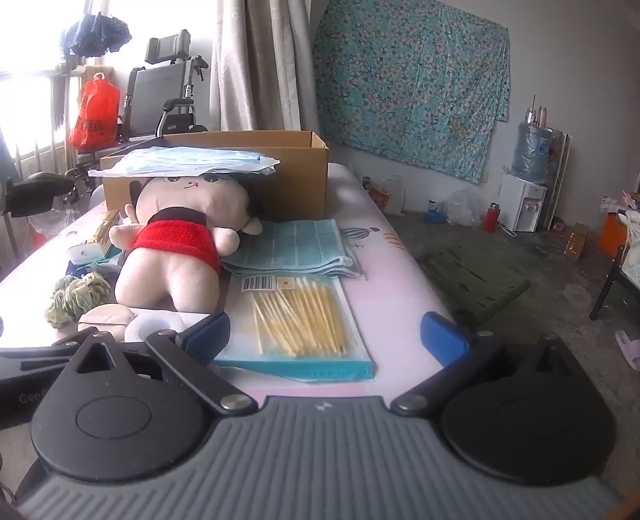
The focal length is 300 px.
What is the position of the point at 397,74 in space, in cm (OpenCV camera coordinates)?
(44.6, -104.8, 157.2)

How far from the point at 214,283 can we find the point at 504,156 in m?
2.24

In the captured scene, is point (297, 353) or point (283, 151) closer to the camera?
point (297, 353)

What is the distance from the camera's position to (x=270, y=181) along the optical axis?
16.22 inches

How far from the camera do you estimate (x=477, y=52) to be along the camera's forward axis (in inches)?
59.14

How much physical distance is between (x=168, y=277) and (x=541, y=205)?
92.63 inches

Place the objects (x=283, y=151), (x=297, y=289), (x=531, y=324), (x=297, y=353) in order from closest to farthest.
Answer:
(x=297, y=353), (x=297, y=289), (x=283, y=151), (x=531, y=324)

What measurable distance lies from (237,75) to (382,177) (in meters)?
1.17

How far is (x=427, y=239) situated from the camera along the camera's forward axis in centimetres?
167.1

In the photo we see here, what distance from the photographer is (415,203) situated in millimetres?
1970

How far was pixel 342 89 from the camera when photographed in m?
1.59

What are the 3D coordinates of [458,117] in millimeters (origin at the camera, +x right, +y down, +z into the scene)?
(887, -857, 1711)

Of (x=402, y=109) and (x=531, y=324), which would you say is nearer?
(x=531, y=324)

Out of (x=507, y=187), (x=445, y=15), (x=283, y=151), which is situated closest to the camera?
(x=283, y=151)

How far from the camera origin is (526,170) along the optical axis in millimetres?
1710

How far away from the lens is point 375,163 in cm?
182.1

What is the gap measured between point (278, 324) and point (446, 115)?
6.267ft

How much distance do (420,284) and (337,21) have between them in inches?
68.99

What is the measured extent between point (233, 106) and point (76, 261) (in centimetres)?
96.1

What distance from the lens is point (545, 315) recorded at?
102.8 cm

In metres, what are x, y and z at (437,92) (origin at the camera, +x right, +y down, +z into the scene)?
(0.719, -0.980, 1.634)

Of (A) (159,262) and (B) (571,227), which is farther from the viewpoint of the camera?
(B) (571,227)

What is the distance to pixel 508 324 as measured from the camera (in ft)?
3.29
